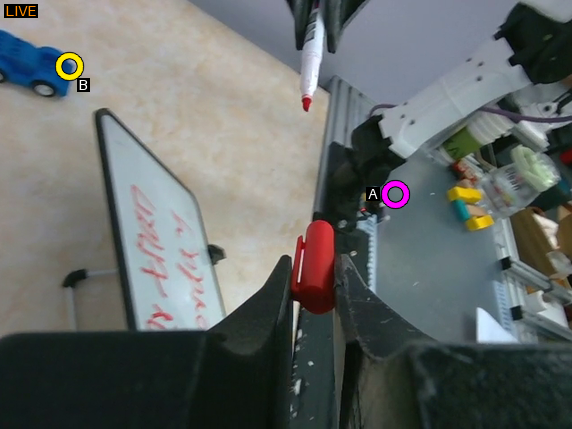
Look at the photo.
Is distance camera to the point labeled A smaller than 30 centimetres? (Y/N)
N
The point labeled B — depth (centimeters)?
50.3 centimetres
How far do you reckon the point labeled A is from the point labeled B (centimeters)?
58.6 centimetres
